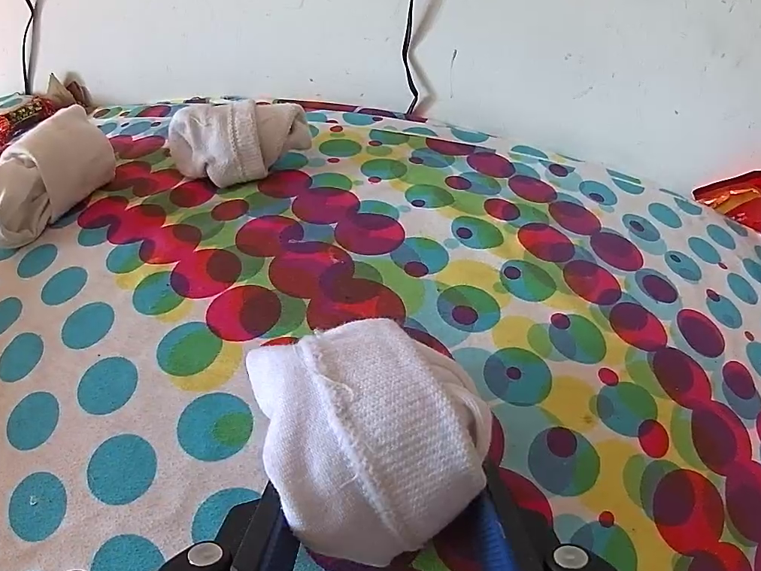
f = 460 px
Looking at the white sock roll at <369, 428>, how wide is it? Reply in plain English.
The width of the white sock roll at <369, 428> is 4.7 cm.
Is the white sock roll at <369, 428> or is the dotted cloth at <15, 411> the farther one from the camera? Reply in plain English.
When the white sock roll at <369, 428> and the dotted cloth at <15, 411> are compared by camera distance, the farther is the dotted cloth.
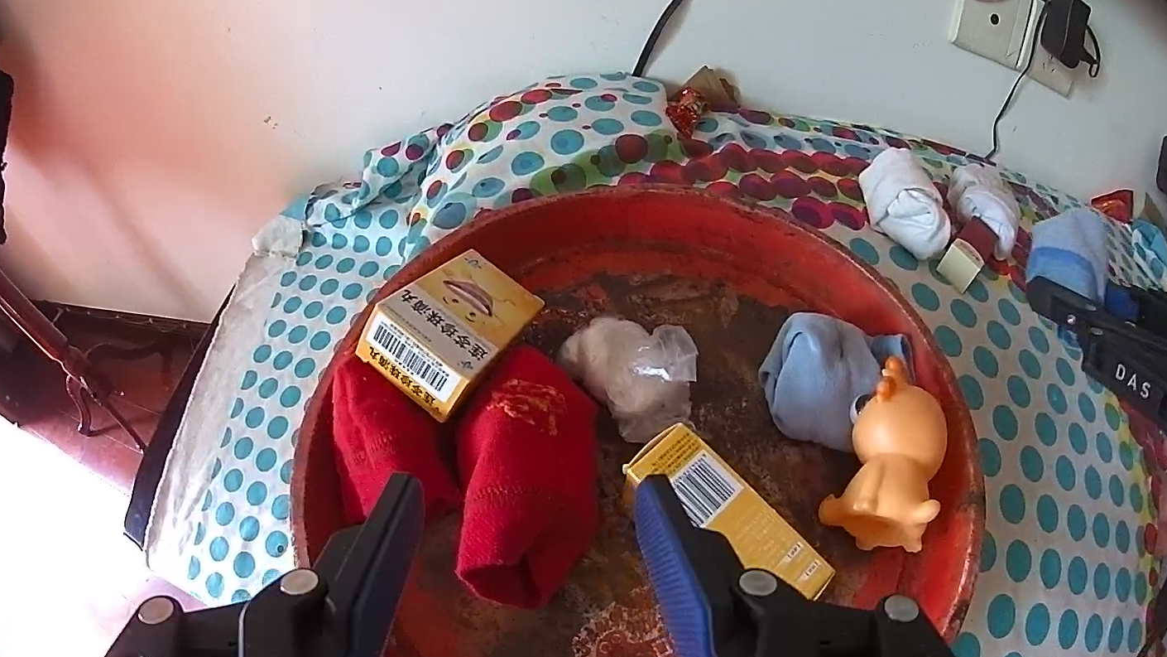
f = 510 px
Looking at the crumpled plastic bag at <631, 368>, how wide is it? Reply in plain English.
The width of the crumpled plastic bag at <631, 368> is 6.5 cm.
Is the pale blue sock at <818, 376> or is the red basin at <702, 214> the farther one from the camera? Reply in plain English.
When the pale blue sock at <818, 376> and the red basin at <702, 214> are compared by camera distance, the farther is the red basin.
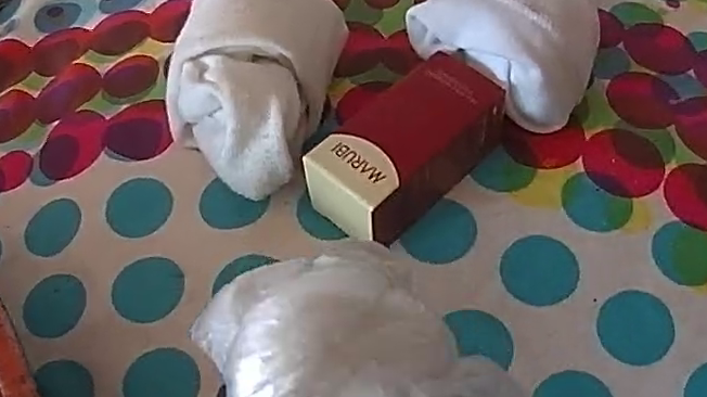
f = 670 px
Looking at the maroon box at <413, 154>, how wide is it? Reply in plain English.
The width of the maroon box at <413, 154> is 3.5 cm.
